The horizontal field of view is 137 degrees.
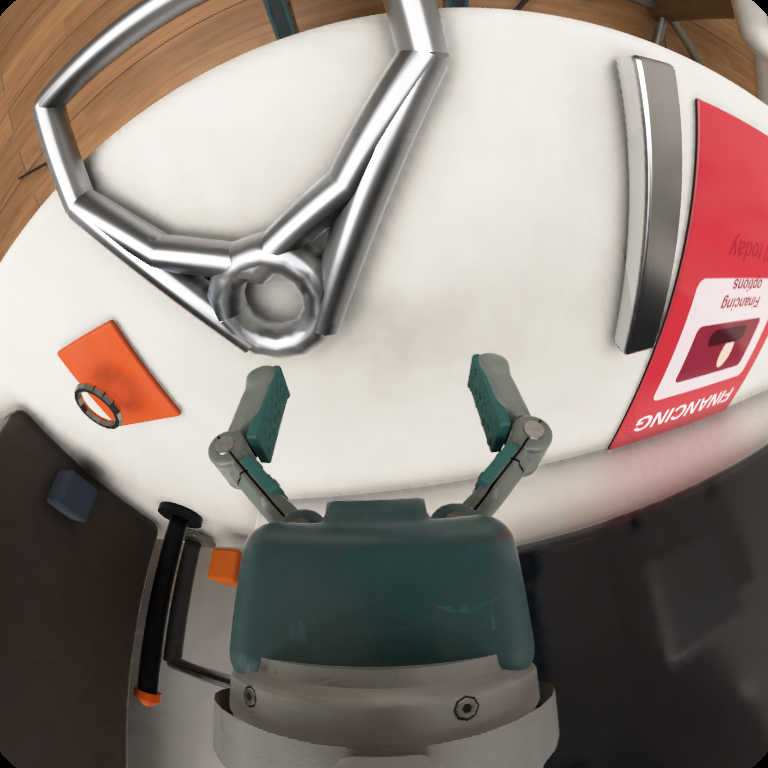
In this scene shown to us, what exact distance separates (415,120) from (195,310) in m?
0.133

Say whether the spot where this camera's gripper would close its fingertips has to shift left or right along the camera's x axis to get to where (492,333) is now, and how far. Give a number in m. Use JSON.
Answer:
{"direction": "right", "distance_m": 0.066}

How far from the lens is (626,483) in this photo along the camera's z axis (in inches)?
9.63

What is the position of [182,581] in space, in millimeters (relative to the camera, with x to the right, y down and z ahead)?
(-310, 304, 359)

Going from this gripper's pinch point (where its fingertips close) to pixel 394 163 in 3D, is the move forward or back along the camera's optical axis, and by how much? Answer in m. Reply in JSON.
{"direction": "back", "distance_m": 0.018}

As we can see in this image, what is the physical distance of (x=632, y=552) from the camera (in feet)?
0.590

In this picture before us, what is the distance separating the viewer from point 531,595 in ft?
0.610

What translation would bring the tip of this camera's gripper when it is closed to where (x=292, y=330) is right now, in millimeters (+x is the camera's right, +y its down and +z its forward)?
(-44, -23, 37)

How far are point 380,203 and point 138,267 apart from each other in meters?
0.122

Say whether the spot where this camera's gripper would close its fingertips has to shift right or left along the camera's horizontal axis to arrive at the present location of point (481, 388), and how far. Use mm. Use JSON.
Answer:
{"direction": "right", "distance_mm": 36}

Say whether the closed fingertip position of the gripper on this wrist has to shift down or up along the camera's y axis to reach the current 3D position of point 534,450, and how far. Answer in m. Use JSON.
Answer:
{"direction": "down", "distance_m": 0.023}

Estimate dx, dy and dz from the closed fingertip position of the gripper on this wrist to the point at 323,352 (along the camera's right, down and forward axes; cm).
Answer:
(-3.3, -1.4, 6.7)

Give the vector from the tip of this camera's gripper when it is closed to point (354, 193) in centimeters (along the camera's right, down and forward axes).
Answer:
(-0.9, -7.0, -1.1)

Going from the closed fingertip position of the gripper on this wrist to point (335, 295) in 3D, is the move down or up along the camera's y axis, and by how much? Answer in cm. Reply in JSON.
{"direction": "up", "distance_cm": 3.6}

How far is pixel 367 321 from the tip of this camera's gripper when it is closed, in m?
0.061

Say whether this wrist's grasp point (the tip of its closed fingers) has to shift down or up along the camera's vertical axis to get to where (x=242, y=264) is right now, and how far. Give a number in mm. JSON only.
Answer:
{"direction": "up", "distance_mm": 49}

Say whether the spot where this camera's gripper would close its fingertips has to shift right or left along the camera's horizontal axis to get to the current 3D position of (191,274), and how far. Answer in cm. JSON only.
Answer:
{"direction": "left", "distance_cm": 9.1}

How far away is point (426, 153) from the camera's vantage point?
0.112m

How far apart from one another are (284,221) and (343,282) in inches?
1.49

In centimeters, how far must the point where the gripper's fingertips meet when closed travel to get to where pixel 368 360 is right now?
7.3
